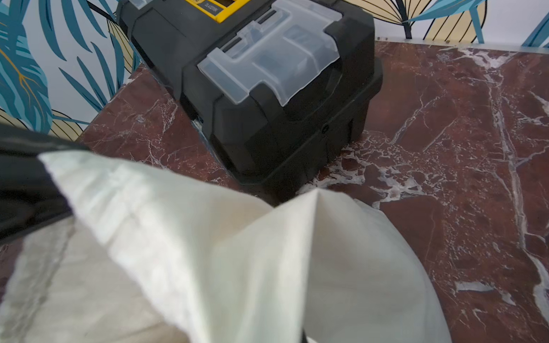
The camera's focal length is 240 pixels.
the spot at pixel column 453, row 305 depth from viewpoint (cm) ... 25.6
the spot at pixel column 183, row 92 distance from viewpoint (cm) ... 25.0
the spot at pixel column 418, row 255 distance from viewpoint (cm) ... 28.2
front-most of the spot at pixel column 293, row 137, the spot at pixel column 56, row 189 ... spot at pixel column 56, row 189
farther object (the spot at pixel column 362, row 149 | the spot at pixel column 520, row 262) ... spot at pixel column 362, row 149
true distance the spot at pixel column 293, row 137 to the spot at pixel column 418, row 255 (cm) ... 19.7
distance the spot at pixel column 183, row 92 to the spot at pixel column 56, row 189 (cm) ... 21.1
